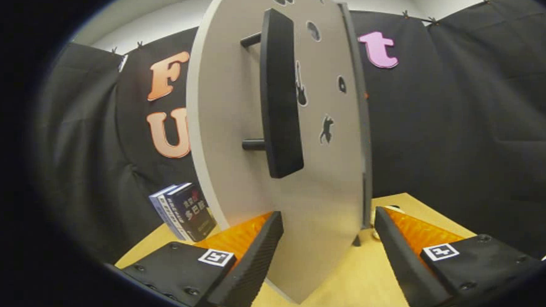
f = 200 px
The camera is separated from point (390, 275) by 34cm.
The range from the camera to point (467, 52) is 57cm.
Of point (363, 19) and point (470, 156), the one in front from the camera's view is point (470, 156).
